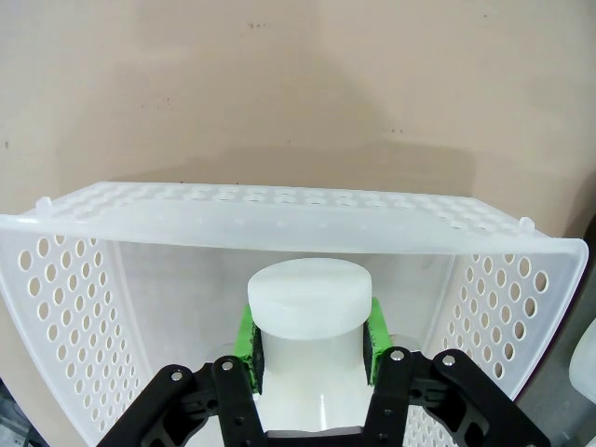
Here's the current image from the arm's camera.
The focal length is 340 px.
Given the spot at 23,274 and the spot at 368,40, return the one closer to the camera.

The spot at 23,274

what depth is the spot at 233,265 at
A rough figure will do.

16 cm

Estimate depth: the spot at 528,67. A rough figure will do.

12 cm

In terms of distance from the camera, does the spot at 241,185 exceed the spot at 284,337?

Yes

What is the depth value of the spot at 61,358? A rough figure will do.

12 cm

